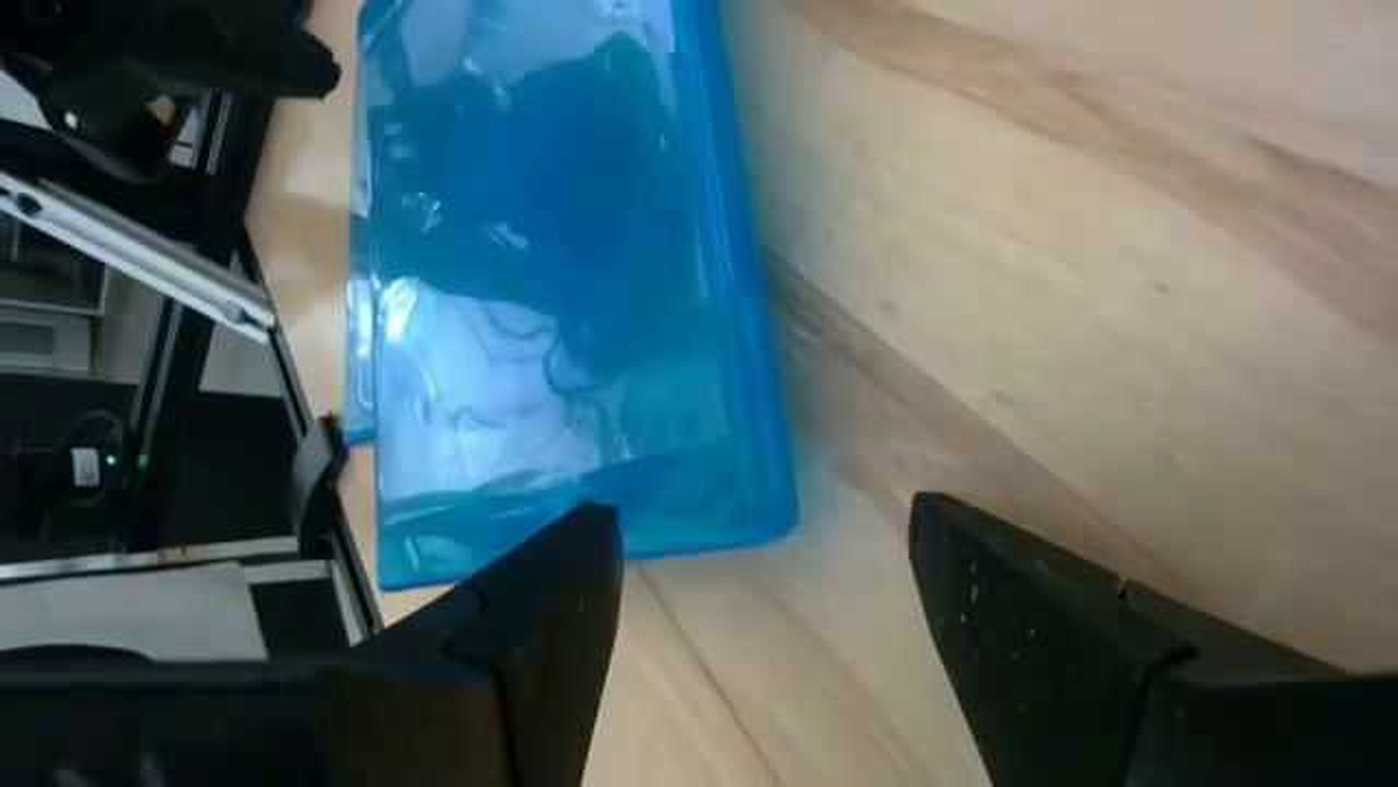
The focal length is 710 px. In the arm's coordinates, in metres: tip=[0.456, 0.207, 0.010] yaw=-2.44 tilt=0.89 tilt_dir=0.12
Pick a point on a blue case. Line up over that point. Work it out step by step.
Blue case: pixel (571, 359)
Going straight down, the gripper lands at: (841, 513)
Error right in the image: about -0.061 m
Error up in the image: about 0.030 m
Image right, in the arm's axes = (cos(yaw), sin(yaw)) = (cos(-2.44), sin(-2.44)) = (-0.764, -0.645)
Image up, in the arm's axes = (-sin(yaw), cos(yaw)) = (0.645, -0.764)
Move = error right * image right + error up * image up = -0.061 * (-0.764, -0.645) + 0.030 * (0.645, -0.764) = (0.066, 0.016) m
Target = tip + move = (0.456, 0.207) + (0.066, 0.016) = (0.522, 0.223) m
Distance to move = sqrt(0.066^2 + 0.016^2) = 0.068 m
Lined up already (within 0.02 m)? 0.068 >= 0.02, so no
